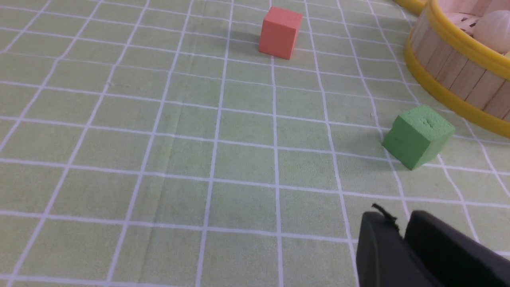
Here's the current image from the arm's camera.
Is the green cube at (420,132) over 2 centimetres across?
1) Yes
2) No
Answer: 1
What 3D move in camera directions (left/right, up/down, forward/back) takes the steamer basket at (459,70) to the position of the green cube at (420,132)?
1) left: 7.1 centimetres, up: 6.6 centimetres and back: 7.2 centimetres
2) left: 7.1 centimetres, down: 6.6 centimetres and back: 7.2 centimetres
3) right: 7.1 centimetres, down: 6.6 centimetres and back: 7.2 centimetres
4) right: 7.1 centimetres, up: 6.6 centimetres and back: 7.2 centimetres
Answer: 2
